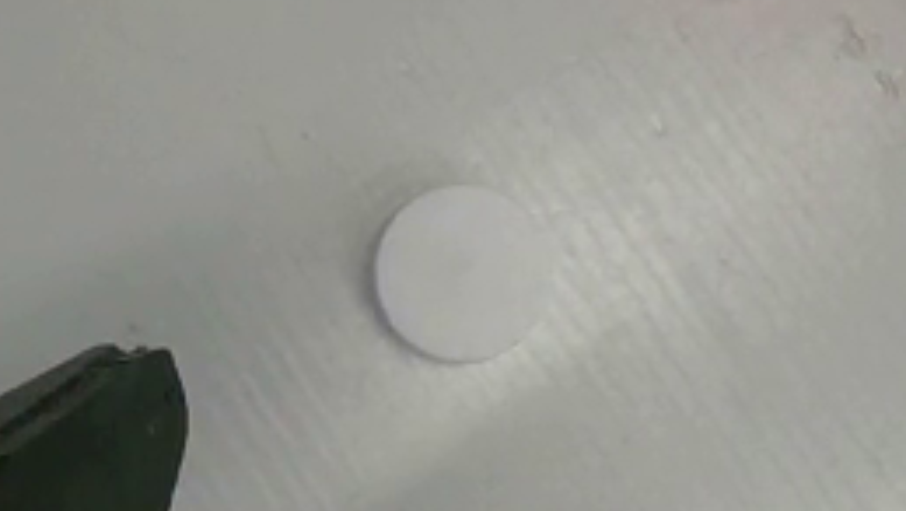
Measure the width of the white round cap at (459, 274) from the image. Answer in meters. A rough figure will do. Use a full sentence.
Edge to edge, the white round cap at (459, 274) spans 0.04 meters.

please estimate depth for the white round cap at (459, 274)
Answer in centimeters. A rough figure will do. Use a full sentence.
The camera sees the white round cap at (459, 274) at a depth of 31 centimeters.

